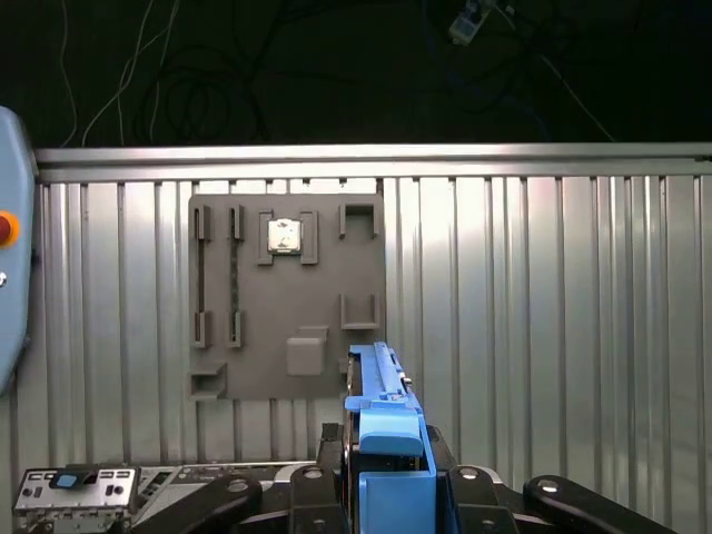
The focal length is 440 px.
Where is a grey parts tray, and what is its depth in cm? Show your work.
Pixel: (287, 267)
Edges: (287, 195), (287, 397)
Apparent size = 397 − 195 = 202 px
Real size ≈ 21.5 cm
Distance from the camera = focal length × real size / apparent size = 440 × 21.5 / 202 = 46.8 cm
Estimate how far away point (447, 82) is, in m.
1.324
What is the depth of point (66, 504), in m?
0.335
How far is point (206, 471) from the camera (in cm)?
44.5
